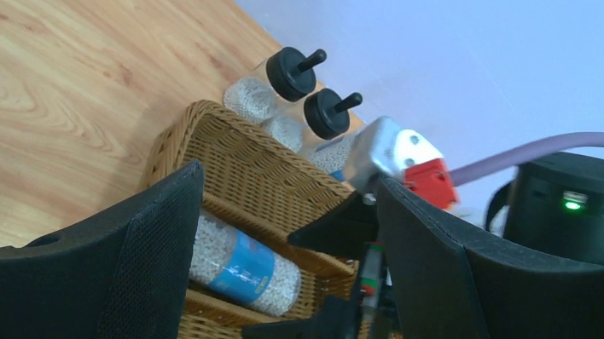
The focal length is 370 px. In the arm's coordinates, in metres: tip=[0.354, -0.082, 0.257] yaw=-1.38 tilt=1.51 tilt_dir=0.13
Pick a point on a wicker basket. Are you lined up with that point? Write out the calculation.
Wicker basket: at (269, 193)
Spot straight below the gripper: (81, 281)
Offset right in the picture: about 0.180 m
Offset up in the picture: about 0.139 m
Picture right, in the arm's axes = (cos(yaw), sin(yaw)) = (cos(-1.38), sin(-1.38)) = (0.190, -0.982)
Picture up, in the arm's axes = (-sin(yaw), cos(yaw)) = (0.982, 0.190)
Move = offset right * picture right + offset up * picture up = 0.180 * (0.190, -0.982) + 0.139 * (0.982, 0.190) = (0.171, -0.150) m
Target = tip + move = (0.354, -0.082) + (0.171, -0.150) = (0.525, -0.232) m
Distance to move = sqrt(0.171^2 + (-0.150)^2) = 0.227 m
Lined up (within 0.02 m)? 0.227 >= 0.02, so no
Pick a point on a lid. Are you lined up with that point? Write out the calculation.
Lid: at (289, 66)
Spot straight below the gripper: (81, 281)
Offset right in the picture: about 0.110 m
Offset up in the picture: about 0.238 m
Picture right, in the arm's axes = (cos(yaw), sin(yaw)) = (cos(-1.38), sin(-1.38)) = (0.190, -0.982)
Picture up, in the arm's axes = (-sin(yaw), cos(yaw)) = (0.982, 0.190)
Move = offset right * picture right + offset up * picture up = 0.110 * (0.190, -0.982) + 0.238 * (0.982, 0.190) = (0.255, -0.063) m
Target = tip + move = (0.354, -0.082) + (0.255, -0.063) = (0.609, -0.145) m
Distance to move = sqrt(0.255^2 + (-0.063)^2) = 0.263 m
Lined up (within 0.02 m)? 0.263 >= 0.02, so no
